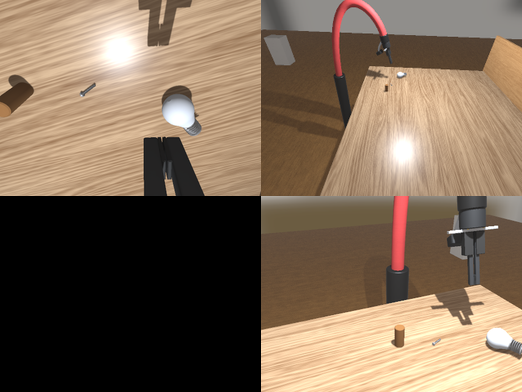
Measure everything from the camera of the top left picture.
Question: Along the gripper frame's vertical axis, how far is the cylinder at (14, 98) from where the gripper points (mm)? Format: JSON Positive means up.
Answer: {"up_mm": 4}

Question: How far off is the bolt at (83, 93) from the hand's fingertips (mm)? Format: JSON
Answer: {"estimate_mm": 163}

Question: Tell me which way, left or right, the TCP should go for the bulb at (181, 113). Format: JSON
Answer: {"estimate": "right"}

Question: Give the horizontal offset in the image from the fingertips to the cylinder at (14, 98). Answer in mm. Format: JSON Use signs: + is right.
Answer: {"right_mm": -172}

